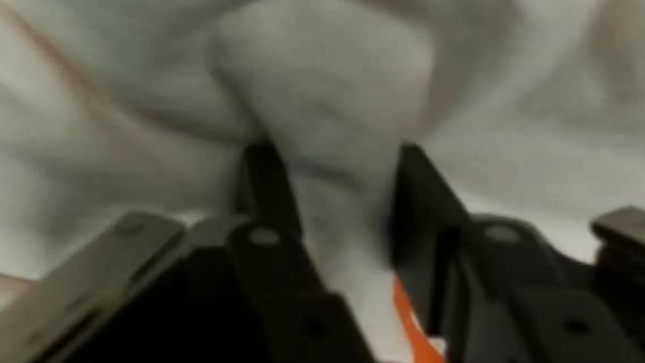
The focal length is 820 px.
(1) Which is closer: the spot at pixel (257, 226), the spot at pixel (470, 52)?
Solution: spot at pixel (257, 226)
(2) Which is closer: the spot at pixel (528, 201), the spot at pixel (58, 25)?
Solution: spot at pixel (58, 25)
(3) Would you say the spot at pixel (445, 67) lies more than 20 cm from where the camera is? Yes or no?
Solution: No
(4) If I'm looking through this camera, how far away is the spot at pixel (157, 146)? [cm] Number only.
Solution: 16.0
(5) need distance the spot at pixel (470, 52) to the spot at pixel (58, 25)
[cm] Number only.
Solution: 7.7
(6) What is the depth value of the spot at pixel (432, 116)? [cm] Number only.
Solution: 16.3
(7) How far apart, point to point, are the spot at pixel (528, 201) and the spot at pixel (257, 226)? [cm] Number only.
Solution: 6.8
